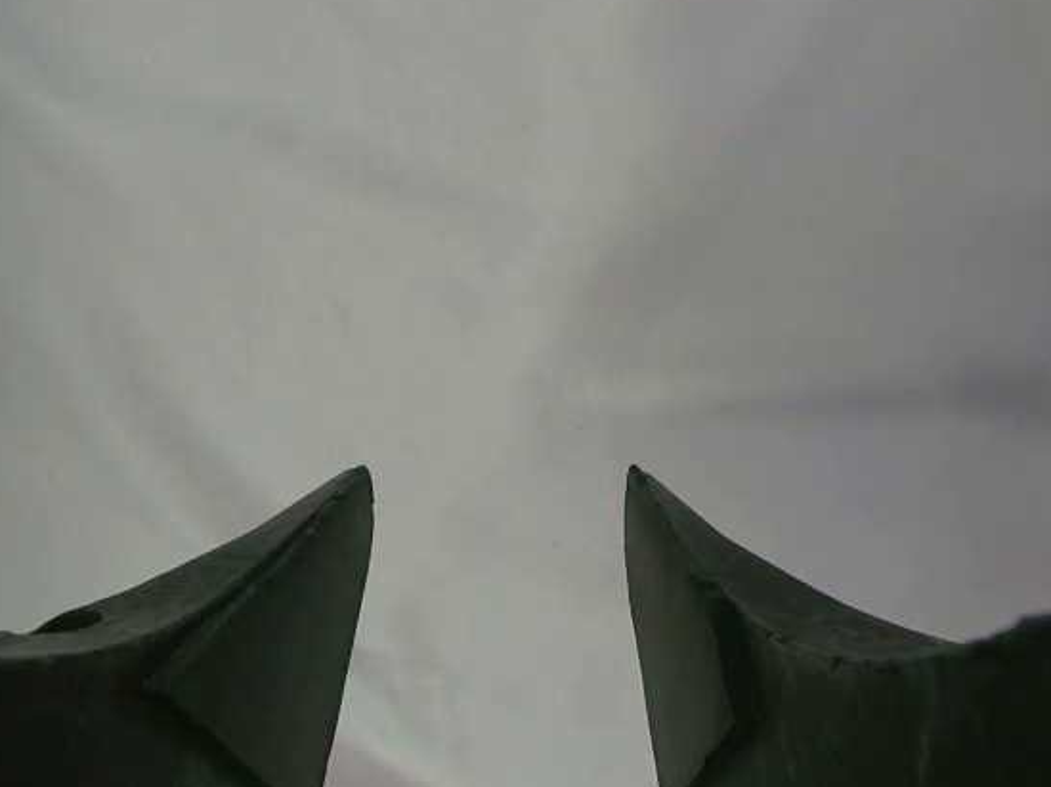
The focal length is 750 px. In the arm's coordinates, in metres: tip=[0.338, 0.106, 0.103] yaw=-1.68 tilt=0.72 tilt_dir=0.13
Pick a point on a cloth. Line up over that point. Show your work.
Cloth: pixel (499, 226)
Going straight down, the gripper lands at: (571, 402)
Error right in the picture ~ -0.022 m
Error up in the picture ~ 0.056 m
Picture right, in the arm's axes = (cos(yaw), sin(yaw)) = (cos(-1.68), sin(-1.68)) = (-0.109, -0.994)
Picture up, in the arm's axes = (-sin(yaw), cos(yaw)) = (0.994, -0.109)
Move = error right * picture right + error up * picture up = -0.022 * (-0.109, -0.994) + 0.056 * (0.994, -0.109) = (0.058, 0.016) m
New position = tip + move = (0.338, 0.106) + (0.058, 0.016) = (0.396, 0.122) m
Distance to move = sqrt(0.058**2 + 0.016**2) = 0.060 m
Lined up before moving (within 0.02 m)? 0.060 >= 0.02, so no
